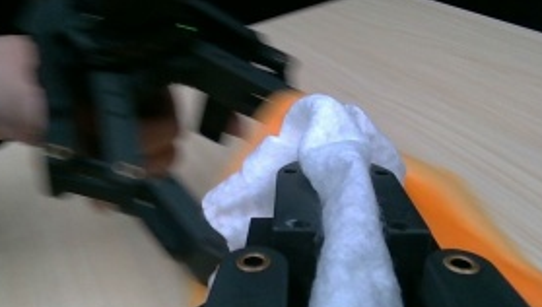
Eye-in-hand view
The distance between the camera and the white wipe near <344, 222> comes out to 79 mm.
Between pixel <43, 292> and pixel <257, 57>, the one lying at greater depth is pixel <43, 292>.
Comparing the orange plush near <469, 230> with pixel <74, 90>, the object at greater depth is the orange plush near <469, 230>.
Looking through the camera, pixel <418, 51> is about 466 mm away.
